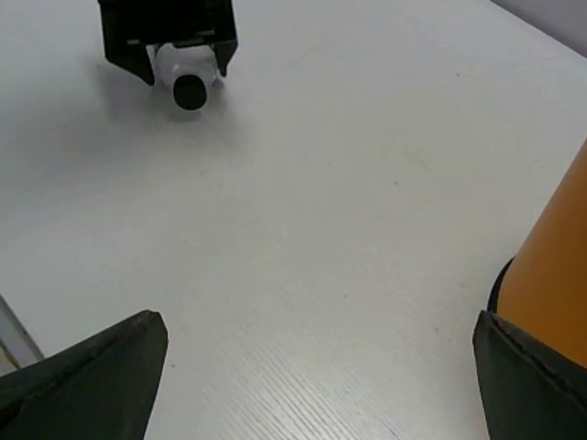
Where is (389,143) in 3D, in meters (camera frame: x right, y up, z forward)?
(0.100, 0.079, 0.601)

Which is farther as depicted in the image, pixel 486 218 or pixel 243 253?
pixel 486 218

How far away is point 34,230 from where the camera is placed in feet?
1.694

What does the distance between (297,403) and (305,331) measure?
6.1 cm

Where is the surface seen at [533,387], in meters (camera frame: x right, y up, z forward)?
(0.045, -0.031, 0.102)

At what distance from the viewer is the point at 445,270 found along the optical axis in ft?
1.643

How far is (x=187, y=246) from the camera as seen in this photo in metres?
0.510

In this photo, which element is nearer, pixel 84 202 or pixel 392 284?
pixel 392 284

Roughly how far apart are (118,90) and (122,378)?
56.2cm

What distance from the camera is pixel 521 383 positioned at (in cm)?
10.9

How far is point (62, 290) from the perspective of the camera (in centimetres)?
47.9

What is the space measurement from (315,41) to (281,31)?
0.145 feet

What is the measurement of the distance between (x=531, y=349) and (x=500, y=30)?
72.6 cm

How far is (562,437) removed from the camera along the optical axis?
8.8cm

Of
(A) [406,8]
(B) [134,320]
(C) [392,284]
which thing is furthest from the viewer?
(A) [406,8]

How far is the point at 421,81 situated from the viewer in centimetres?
66.9

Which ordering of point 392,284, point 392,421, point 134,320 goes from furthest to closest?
point 392,284, point 392,421, point 134,320

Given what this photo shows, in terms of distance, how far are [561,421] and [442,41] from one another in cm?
69.6

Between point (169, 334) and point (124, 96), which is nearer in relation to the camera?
point (169, 334)

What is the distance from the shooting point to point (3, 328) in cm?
45.6

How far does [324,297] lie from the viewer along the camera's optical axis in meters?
0.480

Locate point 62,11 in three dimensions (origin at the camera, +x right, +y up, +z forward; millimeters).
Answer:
(-274, 248, 728)

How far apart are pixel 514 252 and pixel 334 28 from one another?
1.221 feet
